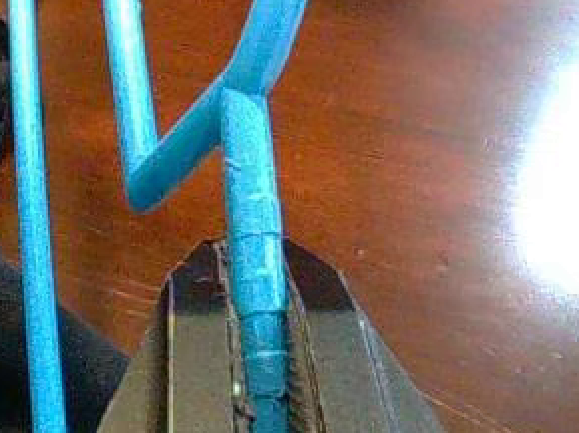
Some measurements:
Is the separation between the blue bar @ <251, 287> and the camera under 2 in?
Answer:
No.
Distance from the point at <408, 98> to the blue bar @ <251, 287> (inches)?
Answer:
11.8 in.
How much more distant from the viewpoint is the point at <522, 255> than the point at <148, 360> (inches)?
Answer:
8.7 in.
